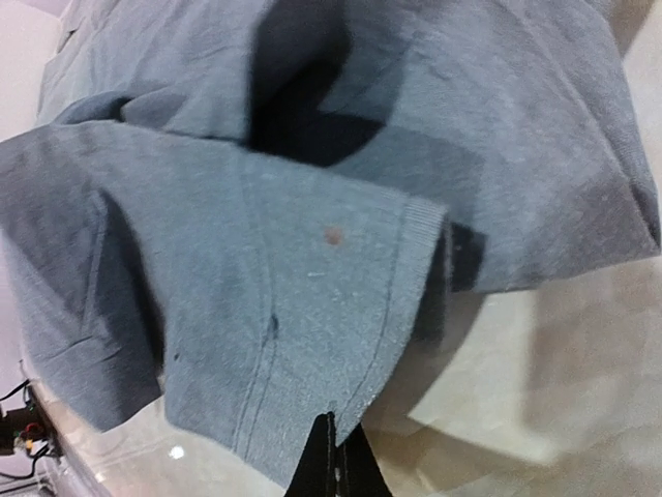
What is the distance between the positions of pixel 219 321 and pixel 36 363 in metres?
0.09

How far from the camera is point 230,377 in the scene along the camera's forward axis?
12.2cm

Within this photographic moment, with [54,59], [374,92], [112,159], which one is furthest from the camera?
[54,59]

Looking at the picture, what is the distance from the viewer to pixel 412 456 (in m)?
0.09

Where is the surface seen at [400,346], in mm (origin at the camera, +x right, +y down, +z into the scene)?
(17, 25, 84)

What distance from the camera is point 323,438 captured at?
77mm

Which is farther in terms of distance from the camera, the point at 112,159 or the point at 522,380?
the point at 112,159

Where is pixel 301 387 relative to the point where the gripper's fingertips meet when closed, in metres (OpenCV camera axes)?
(-0.011, -0.009, 0.011)

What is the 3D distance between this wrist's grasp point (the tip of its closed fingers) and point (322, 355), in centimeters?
2.3

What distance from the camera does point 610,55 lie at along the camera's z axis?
1.86 inches

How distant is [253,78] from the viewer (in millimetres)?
111

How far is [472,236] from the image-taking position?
77 millimetres

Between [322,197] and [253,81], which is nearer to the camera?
[322,197]

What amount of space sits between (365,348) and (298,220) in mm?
38

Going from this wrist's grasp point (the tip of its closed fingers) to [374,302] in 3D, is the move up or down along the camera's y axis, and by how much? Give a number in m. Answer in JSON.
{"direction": "up", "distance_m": 0.039}

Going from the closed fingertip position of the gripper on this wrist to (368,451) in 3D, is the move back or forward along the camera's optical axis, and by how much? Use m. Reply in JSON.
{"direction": "back", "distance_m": 0.023}

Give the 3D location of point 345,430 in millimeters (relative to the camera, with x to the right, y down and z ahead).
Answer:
(3, 46, 80)

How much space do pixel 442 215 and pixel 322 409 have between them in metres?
0.07

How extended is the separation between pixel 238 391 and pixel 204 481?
8.5cm

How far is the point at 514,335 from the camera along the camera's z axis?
0.265 ft

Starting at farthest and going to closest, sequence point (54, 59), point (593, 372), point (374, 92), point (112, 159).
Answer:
point (54, 59), point (112, 159), point (374, 92), point (593, 372)

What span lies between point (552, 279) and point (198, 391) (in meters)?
0.14

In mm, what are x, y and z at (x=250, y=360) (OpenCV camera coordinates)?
(-28, 39, 115)

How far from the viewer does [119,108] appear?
6.53 inches

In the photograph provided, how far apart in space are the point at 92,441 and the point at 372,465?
0.34 metres

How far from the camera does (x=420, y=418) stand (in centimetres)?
9.3
